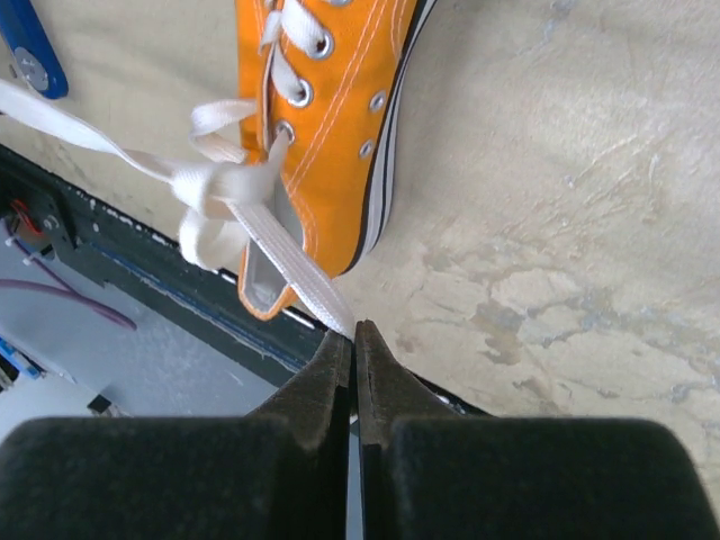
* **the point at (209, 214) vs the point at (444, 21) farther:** point at (444, 21)
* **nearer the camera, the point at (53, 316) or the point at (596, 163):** point at (596, 163)
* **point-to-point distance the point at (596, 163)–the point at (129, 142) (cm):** 29.2
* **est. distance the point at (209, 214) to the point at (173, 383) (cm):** 48.6
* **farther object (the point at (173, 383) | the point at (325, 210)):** point at (173, 383)
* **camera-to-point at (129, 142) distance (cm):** 33.3
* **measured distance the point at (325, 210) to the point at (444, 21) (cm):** 8.3
